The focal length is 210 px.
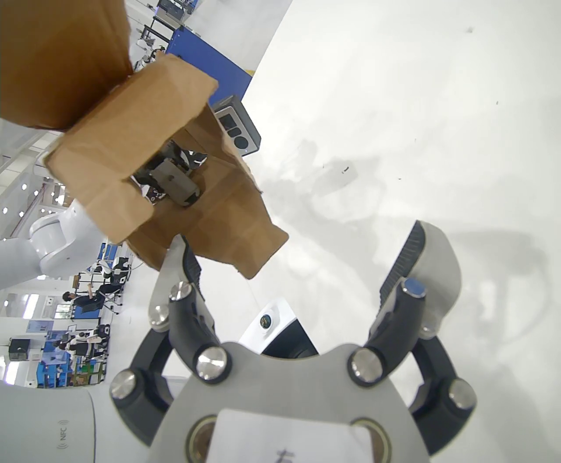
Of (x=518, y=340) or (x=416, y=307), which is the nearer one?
(x=416, y=307)

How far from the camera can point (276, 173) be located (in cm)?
40.7

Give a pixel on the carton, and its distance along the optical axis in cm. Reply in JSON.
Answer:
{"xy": [131, 144], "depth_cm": 8.5}

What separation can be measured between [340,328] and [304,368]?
0.223 metres

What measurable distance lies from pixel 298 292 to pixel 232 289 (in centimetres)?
148.1

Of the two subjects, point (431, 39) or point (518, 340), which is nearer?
point (518, 340)

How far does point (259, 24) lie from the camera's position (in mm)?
2513

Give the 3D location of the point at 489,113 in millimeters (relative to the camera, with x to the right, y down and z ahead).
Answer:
(194, -106, 194)

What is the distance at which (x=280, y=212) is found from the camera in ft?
1.230

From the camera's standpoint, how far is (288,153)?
39.7 cm

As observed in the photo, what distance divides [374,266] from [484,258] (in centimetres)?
9.6

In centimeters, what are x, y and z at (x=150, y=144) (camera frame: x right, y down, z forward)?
(-5.8, -3.3, 8.5)

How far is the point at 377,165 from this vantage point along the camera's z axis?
265 millimetres

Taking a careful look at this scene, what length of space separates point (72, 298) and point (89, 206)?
6.069 m

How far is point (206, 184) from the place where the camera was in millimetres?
171

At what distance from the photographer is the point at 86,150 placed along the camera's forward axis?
0.276 ft

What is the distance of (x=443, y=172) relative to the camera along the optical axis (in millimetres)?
212

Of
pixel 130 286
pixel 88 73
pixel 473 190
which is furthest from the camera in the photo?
pixel 130 286
